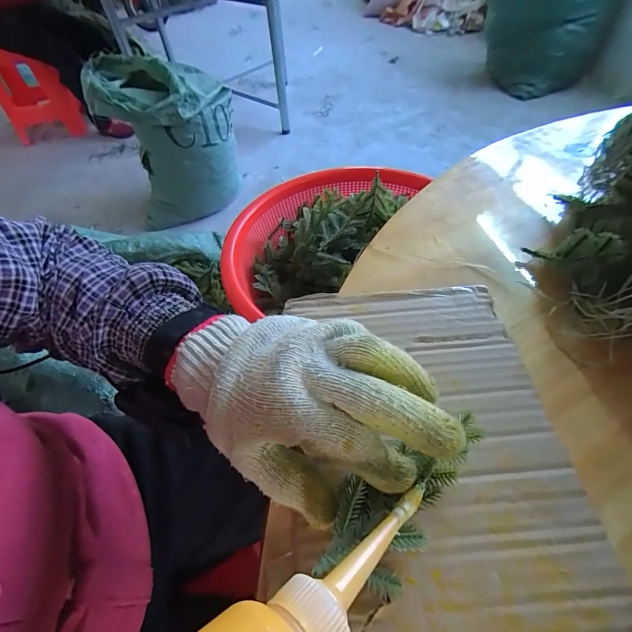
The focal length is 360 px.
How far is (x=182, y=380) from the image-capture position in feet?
0.786

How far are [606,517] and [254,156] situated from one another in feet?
6.703

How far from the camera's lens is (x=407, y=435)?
18.1 centimetres

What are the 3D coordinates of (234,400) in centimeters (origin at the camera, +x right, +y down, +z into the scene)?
(-4.7, 4.9, 21.1)

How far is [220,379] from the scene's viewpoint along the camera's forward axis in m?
0.214

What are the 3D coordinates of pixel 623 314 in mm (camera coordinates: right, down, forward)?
(219, -1, 259)

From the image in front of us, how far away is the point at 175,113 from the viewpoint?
3.883ft

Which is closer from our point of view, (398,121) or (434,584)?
(434,584)

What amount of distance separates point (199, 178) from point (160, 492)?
1281 mm

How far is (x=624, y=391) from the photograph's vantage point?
25.3 cm

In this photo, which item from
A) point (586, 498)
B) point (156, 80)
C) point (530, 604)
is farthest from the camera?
point (156, 80)

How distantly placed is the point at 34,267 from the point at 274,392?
0.737 feet

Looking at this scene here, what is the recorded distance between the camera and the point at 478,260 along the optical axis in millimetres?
337

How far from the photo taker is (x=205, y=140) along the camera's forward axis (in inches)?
51.30

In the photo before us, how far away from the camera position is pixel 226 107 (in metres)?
1.302

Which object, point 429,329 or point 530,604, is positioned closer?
point 530,604

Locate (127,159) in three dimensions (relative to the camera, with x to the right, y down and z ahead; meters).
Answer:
(-0.994, -0.823, 1.914)

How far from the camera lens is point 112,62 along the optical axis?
1258 mm

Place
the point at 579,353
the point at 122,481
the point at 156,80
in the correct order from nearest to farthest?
the point at 579,353, the point at 122,481, the point at 156,80

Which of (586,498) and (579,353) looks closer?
(586,498)

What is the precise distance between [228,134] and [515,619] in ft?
4.939

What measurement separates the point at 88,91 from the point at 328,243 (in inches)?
44.37

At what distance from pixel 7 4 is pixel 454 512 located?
2.416 m
